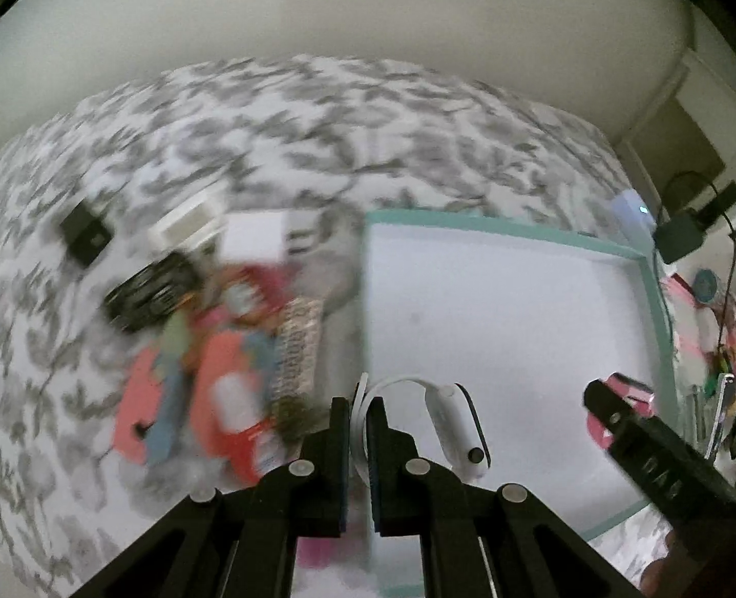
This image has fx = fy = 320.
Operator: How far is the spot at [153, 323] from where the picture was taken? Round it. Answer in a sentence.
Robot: The spot at [153, 323] has a depth from the camera of 16 centimeters.
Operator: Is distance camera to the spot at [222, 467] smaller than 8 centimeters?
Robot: no
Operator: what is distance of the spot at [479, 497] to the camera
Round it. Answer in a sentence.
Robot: The depth of the spot at [479, 497] is 7 centimeters.
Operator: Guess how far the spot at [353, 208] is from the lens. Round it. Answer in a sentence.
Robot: From the viewpoint of this photo, the spot at [353, 208] is 23 centimeters away.
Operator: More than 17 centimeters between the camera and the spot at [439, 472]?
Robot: no
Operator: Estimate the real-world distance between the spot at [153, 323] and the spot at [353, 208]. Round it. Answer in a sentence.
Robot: The spot at [153, 323] and the spot at [353, 208] sit about 16 centimeters from each other.
